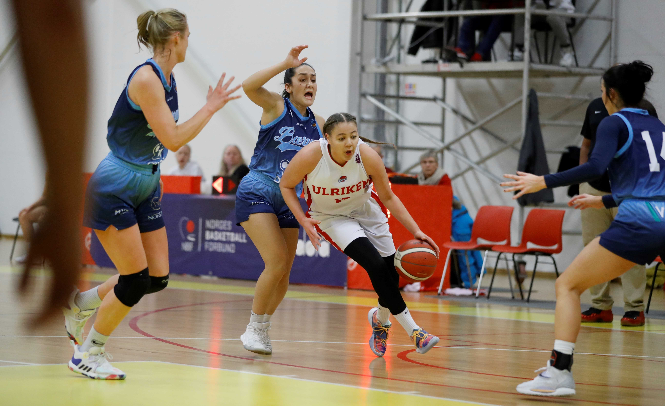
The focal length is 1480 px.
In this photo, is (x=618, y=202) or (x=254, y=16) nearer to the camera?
(x=618, y=202)

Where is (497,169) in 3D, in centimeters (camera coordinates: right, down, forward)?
(302, -61, 2722)

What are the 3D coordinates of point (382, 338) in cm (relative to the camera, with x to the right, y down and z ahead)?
(33, 89, 983)

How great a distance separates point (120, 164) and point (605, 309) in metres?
8.34

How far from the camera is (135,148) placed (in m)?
7.47

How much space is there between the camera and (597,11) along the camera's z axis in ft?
82.8

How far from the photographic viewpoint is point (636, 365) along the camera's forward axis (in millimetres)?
9898

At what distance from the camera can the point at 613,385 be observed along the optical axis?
8437mm

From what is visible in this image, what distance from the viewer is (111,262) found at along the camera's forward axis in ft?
74.3

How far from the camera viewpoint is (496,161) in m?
27.2

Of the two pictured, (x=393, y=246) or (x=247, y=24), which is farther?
(x=247, y=24)

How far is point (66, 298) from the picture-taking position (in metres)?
0.91

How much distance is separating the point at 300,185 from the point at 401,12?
712 inches

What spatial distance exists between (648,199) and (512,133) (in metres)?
19.5

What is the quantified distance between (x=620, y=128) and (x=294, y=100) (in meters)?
3.18

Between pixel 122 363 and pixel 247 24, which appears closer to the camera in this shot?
pixel 122 363

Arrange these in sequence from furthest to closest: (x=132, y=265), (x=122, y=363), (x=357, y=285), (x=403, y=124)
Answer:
(x=403, y=124) → (x=357, y=285) → (x=122, y=363) → (x=132, y=265)

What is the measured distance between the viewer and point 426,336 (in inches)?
369

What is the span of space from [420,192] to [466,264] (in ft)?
4.70

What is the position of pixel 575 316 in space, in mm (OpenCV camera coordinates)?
(1208, 564, 7375)

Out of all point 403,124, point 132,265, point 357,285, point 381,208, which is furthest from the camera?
point 403,124

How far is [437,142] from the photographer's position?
26578 mm

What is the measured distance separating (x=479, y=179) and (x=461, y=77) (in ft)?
7.17
